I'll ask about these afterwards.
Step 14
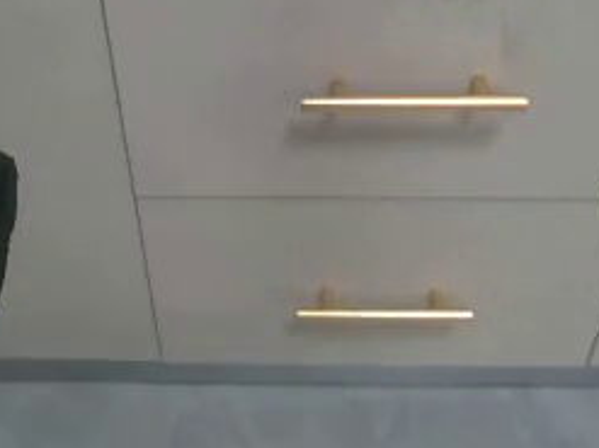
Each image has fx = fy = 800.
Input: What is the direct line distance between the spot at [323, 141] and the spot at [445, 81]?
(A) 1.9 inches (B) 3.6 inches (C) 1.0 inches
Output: B
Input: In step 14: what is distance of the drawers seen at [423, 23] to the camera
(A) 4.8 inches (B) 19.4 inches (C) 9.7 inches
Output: B
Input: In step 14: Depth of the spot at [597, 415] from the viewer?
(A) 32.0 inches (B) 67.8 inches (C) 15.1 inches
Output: A
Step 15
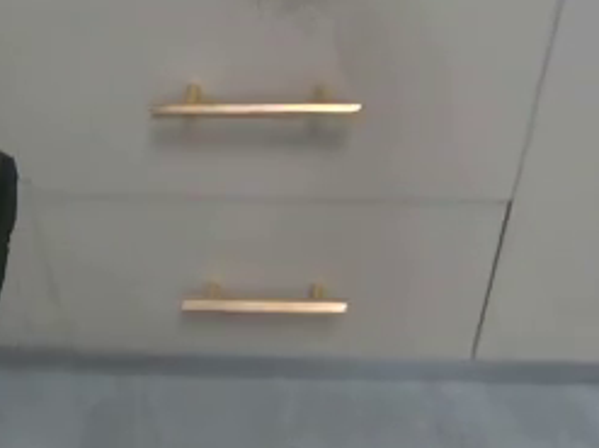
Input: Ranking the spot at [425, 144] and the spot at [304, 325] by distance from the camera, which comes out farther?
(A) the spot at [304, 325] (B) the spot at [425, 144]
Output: A
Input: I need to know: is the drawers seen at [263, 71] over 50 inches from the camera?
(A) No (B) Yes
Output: A
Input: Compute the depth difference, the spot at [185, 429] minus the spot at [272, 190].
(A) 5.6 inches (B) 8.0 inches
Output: B
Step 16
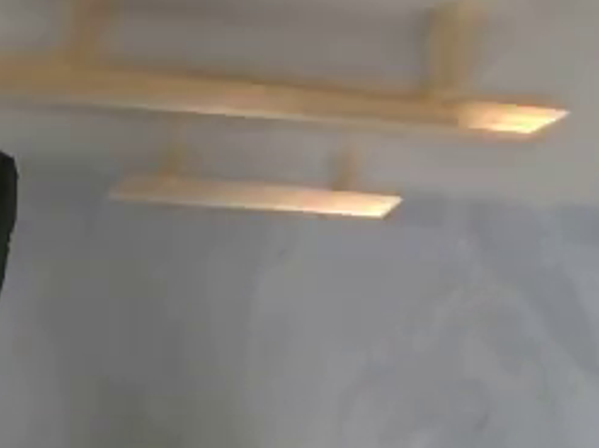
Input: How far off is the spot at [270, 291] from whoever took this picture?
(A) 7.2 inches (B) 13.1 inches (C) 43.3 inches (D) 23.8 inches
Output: D
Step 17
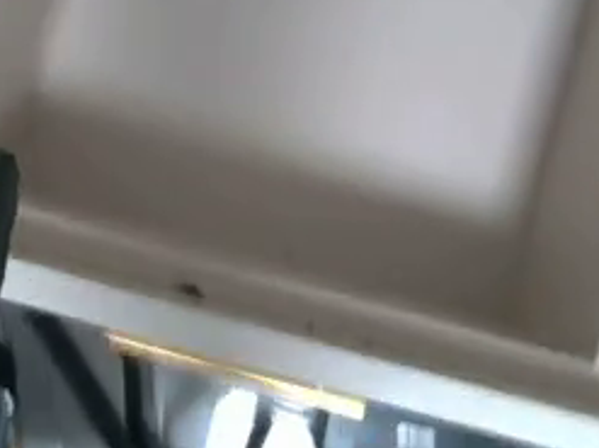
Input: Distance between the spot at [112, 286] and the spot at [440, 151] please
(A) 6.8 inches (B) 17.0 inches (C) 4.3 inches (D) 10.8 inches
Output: D
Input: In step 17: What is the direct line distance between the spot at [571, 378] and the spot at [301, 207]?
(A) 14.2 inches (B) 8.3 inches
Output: B
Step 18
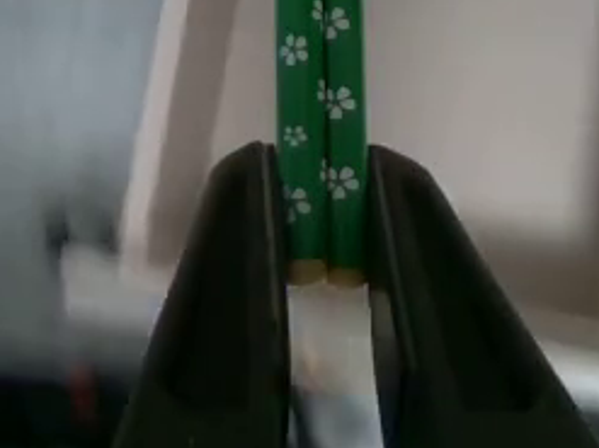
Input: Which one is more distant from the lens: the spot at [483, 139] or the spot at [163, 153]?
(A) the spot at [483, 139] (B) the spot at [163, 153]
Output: A
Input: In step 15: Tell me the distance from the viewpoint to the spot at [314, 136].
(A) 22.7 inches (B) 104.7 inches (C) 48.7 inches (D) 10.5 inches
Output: A
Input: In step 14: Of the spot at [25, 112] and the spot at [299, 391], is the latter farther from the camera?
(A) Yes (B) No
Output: A
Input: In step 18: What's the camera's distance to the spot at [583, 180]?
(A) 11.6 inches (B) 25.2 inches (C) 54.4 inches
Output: B
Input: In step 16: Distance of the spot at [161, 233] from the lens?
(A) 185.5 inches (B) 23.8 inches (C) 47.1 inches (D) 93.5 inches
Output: B
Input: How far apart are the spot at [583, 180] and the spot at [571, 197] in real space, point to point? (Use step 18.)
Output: 0.6 inches
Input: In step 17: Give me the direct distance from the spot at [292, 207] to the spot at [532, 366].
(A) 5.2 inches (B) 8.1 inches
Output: B
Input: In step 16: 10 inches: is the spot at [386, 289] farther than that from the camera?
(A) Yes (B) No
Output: A
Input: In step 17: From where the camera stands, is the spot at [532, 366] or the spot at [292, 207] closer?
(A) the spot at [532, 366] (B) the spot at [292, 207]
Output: A
